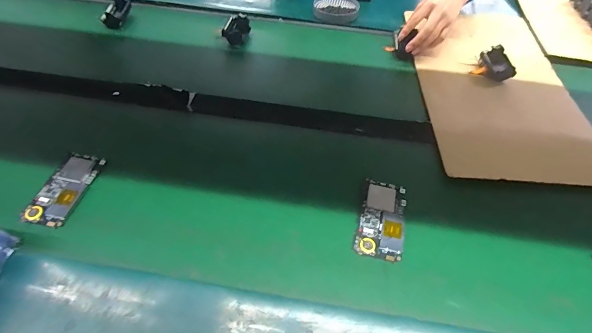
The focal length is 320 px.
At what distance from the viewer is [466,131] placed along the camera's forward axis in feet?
1.90

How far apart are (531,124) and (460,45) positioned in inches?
10.43

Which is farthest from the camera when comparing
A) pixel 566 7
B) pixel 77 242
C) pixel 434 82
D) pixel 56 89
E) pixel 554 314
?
pixel 566 7

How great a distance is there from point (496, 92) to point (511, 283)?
0.39m

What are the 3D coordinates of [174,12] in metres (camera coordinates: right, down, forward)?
(-0.306, -0.386, 0.810)

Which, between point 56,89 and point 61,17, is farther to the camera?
point 61,17

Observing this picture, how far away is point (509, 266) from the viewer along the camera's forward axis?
42.5 centimetres

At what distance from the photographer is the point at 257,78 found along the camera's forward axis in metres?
0.76

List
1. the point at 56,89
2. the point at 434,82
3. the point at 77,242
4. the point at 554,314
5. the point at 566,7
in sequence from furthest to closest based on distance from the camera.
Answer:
1. the point at 566,7
2. the point at 56,89
3. the point at 434,82
4. the point at 77,242
5. the point at 554,314

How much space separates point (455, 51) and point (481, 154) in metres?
0.30

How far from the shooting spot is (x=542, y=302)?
390 millimetres

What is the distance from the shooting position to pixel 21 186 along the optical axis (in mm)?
618

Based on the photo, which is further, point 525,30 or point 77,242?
point 525,30

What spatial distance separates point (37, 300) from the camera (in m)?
0.39

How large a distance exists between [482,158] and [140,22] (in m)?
0.81

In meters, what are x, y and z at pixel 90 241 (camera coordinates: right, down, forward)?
(-0.297, 0.108, 0.466)

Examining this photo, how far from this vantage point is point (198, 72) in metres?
0.77

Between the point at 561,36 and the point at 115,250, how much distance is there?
3.500ft

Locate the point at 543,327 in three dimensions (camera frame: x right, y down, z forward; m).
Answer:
(0.286, 0.185, 0.371)

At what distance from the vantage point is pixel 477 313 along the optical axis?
388 millimetres

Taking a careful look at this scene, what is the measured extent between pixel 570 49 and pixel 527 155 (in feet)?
1.41

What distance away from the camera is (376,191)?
1.623 feet
